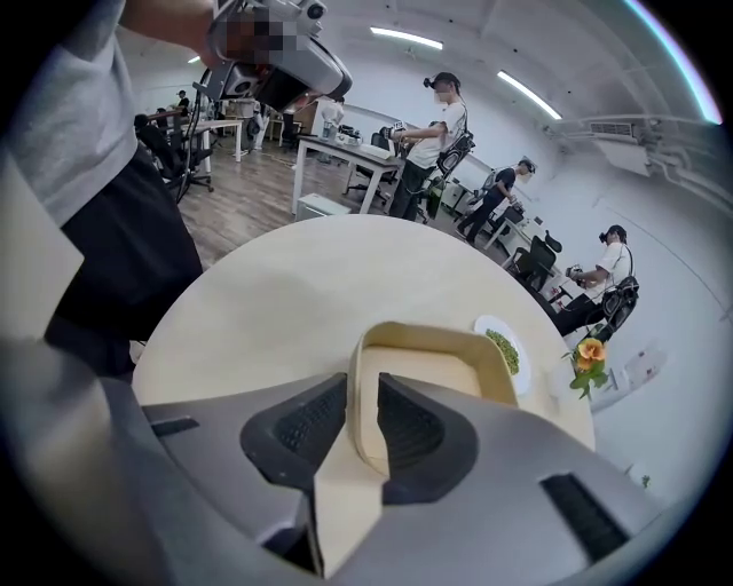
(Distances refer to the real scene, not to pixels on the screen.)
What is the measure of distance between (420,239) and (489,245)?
3737mm

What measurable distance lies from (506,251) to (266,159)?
18.222ft

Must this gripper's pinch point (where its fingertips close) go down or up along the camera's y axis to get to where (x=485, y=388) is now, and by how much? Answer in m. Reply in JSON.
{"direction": "down", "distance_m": 0.061}

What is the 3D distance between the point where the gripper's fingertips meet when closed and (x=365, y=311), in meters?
0.128

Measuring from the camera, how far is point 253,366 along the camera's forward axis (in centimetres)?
14.4

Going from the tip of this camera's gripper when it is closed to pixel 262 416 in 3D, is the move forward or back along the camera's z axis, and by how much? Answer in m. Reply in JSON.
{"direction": "back", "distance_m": 0.057}

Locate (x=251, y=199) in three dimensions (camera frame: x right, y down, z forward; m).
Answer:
(-1.293, -1.037, 1.603)

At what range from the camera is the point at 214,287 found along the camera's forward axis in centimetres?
18.1

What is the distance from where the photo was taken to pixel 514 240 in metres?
3.205

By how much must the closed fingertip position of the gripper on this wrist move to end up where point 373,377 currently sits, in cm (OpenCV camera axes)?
(1.4, 2.9, 5.1)

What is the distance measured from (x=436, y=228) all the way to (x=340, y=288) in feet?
10.092

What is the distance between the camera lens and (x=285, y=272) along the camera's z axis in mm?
233

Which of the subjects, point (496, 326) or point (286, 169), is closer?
point (496, 326)

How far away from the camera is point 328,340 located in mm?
189

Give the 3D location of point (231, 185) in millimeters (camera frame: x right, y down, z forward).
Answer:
(-1729, -1363, 1686)

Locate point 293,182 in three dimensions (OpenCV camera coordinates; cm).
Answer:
(-104.8, -157.8, 214.9)

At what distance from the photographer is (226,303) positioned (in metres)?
0.174

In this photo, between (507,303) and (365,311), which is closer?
(365,311)

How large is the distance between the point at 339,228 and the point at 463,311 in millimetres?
297

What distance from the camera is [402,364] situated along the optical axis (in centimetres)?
16.3

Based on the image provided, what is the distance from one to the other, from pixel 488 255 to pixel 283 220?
3.456 metres

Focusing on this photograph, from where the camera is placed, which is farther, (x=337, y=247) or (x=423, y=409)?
(x=337, y=247)

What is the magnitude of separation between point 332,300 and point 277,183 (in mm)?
2602

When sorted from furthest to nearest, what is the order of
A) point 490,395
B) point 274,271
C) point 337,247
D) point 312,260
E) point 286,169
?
point 286,169
point 337,247
point 312,260
point 274,271
point 490,395

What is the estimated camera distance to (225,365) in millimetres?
134

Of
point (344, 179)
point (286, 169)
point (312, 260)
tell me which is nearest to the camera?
point (312, 260)

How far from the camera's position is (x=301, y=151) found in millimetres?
1184
